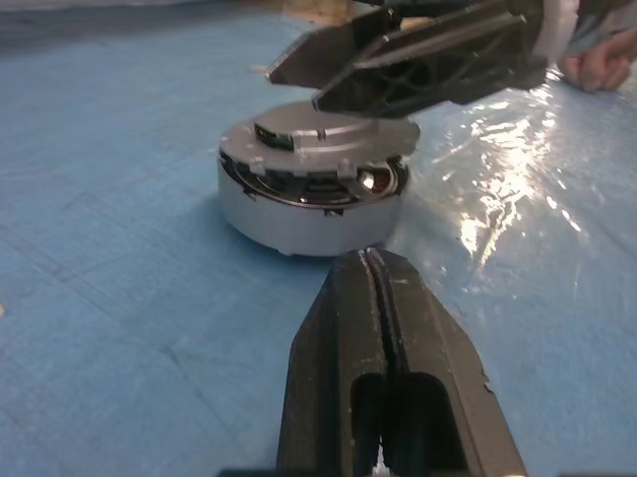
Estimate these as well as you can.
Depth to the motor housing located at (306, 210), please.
Roughly 157 millimeters
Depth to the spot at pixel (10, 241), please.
Roughly 170 millimeters
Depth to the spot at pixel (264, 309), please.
Roughly 153 millimeters
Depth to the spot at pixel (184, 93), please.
Roughly 321 millimeters
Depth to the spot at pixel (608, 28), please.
Roughly 173 millimeters
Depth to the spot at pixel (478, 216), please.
Roughly 222 millimeters
